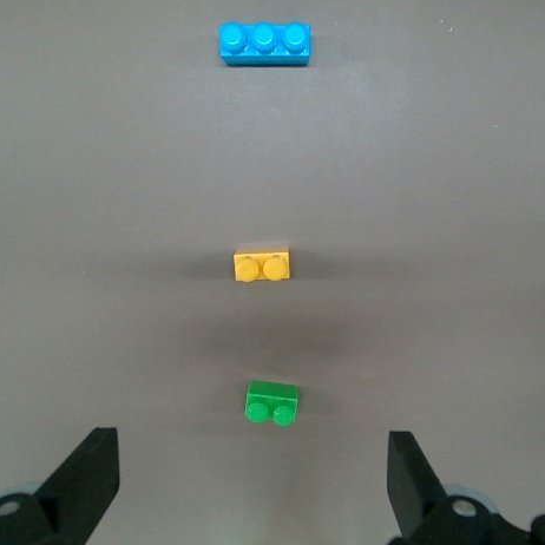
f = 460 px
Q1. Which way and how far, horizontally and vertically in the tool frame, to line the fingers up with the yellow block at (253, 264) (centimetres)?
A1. left: 2.5 centimetres, up: 3.4 centimetres

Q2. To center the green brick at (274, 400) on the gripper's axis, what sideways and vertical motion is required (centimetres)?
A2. left: 0.3 centimetres, down: 13.4 centimetres

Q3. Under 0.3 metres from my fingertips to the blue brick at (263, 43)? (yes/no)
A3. no

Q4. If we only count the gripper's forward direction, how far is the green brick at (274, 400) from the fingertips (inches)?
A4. 15.0 inches

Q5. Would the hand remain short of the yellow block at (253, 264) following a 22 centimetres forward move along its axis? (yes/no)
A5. yes

